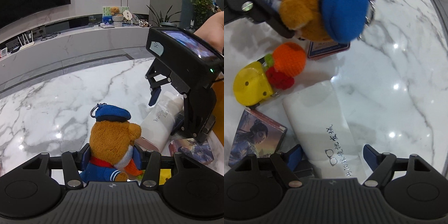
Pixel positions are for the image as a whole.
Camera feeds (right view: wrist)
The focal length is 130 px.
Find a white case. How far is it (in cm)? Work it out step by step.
Pixel: (318, 124)
Edge pixels: (302, 147), (349, 128)
Size in pixels = √((349 − 302)² + (147 − 128)²) = 51 px
Real size ≈ 4.8 cm
Depth = focal length × real size ÷ size in pixels = 130 × 4.8 ÷ 51 = 12.2 cm
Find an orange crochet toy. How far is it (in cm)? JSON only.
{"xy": [287, 60], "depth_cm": 11.5}
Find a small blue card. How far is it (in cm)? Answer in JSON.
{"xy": [329, 48], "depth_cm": 12.2}
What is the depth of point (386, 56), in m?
0.169
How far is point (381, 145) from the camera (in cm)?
17.3
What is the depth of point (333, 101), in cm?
11.8
